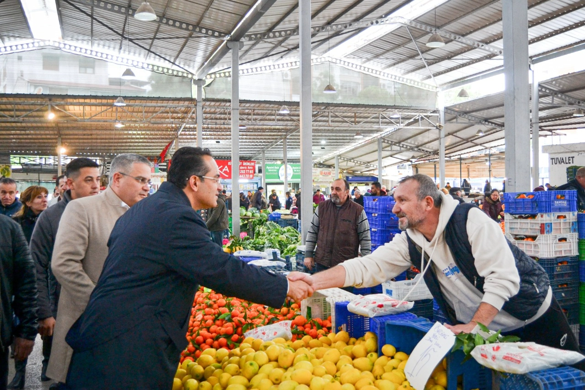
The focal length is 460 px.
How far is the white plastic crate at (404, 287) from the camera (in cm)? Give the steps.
Edge pixels: (382, 292), (427, 287)
Physical size: about 33.0 cm
Apparent size = sqrt((427 - 382)^2 + (292 - 287)^2) = 45 px
Distance = focal length * physical size / apparent size = 460 * 33.0 / 45 = 337.3 cm
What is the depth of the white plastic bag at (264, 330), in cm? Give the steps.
Edge pixels: (243, 334), (291, 332)
Physical size: about 30.4 cm
Apparent size = sqrt((291 - 243)^2 + (334 - 332)^2) = 48 px
Distance = focal length * physical size / apparent size = 460 * 30.4 / 48 = 291.3 cm
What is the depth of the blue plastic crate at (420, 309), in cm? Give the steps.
Edge pixels: (409, 311), (433, 311)
Physical size: about 17.8 cm
Apparent size = 433 - 409 = 24 px
Distance = focal length * physical size / apparent size = 460 * 17.8 / 24 = 341.2 cm
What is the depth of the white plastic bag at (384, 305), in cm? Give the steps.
Edge pixels: (347, 309), (413, 301)
Physical size: about 36.1 cm
Apparent size = sqrt((413 - 347)^2 + (309 - 301)^2) = 66 px
Distance = focal length * physical size / apparent size = 460 * 36.1 / 66 = 251.6 cm
